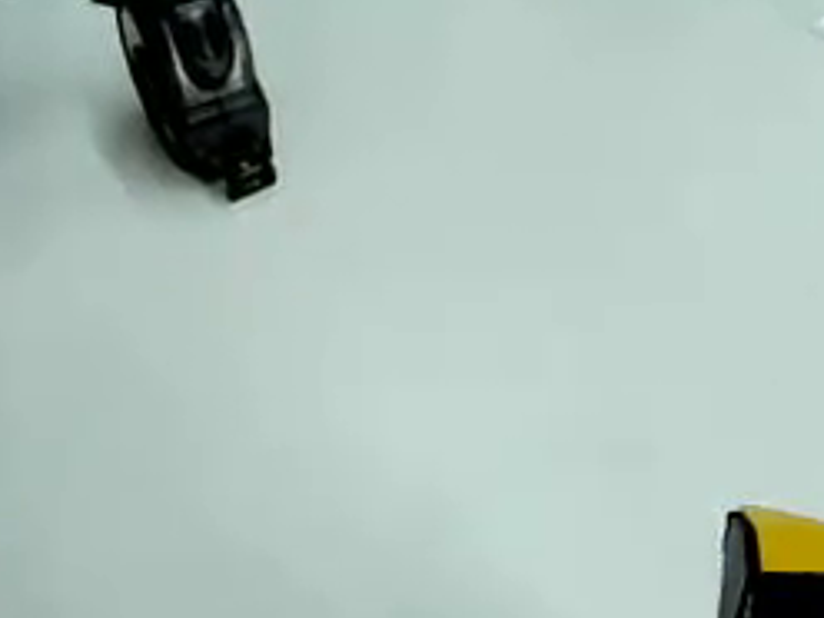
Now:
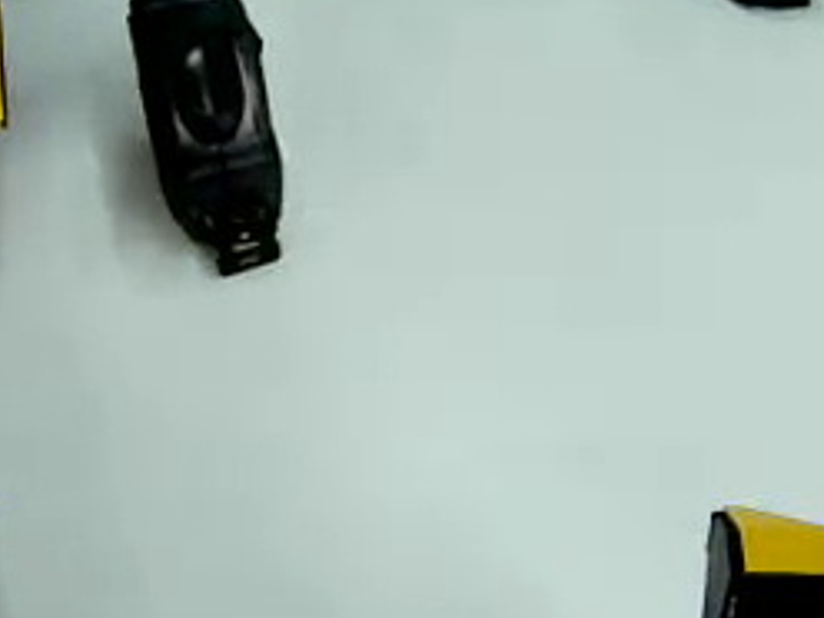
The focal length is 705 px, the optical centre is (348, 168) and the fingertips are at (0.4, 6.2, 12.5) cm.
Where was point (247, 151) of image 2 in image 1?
[238, 94]
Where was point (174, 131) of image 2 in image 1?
[176, 80]
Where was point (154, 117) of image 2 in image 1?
[149, 81]
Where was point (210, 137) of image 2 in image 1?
[207, 84]
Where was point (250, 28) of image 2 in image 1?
out of view
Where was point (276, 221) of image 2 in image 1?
[269, 153]
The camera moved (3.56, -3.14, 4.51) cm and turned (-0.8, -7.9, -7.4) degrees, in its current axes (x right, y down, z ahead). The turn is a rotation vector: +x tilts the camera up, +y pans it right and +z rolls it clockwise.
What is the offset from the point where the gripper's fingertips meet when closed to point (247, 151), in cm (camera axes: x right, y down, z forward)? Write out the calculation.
In image 1: (238, 94)
Lens distortion: small
Without the rotation = (238, 94) rotated by (0.8, 7.9, 7.4) degrees = (347, 78)
Disparity in x = 347 - 247 = 100 px
Pixels from centre = 347 - 348 = -1 px
Depth = (focal length · move right - pixels from centre · move ahead) / disparity = (705 · 3.56 - (-1) · 4.51) / 100 = (2509.8 - (-4.51)) / 100 = 2514.31 / 100 = 25.1 cm
Right of the camera = (x - centre x) · depth / focal length = (247 - 348) · 25.1 / 705 = -3.6 cm
Down from the camera = (y - centre y) · depth / focal length = (151 - 168) · 25.1 / 705 = -0.6 cm
Offset = (right, down, depth) - fingertips = (-3.6, -0.6, 25.1) - (0.4, 6.2, 12.5) = (-4.0, -6.8, 12.6) cm
Would closing now pinch that exact spot? no
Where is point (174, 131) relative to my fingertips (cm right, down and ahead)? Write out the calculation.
In image 1: (176, 80)
Lens distortion: small
Without the rotation = (176, 80) rotated by (0.8, 7.9, 7.4) degrees = (289, 57)
Disparity in x = 289 - 174 = 115 px
Pixels from centre = 289 - 348 = -59 px
Depth = (focal length · move right - pixels from centre · move ahead) / disparity = (705 · 3.56 - (-59) · 4.51) / 115 = (2509.8 - (-266.09)) / 115 = 2775.89 / 115 = 24.1 cm
Right of the camera = (x - centre x) · depth / focal length = (174 - 348) · 24.1 / 705 = -5.9 cm
Down from the camera = (y - centre y) · depth / focal length = (131 - 168) · 24.1 / 705 = -1.3 cm
Offset = (right, down, depth) - fingertips = (-5.9, -1.3, 24.1) - (0.4, 6.2, 12.5) = (-6.3, -7.5, 11.6) cm
Would closing now pinch that exact spot? no
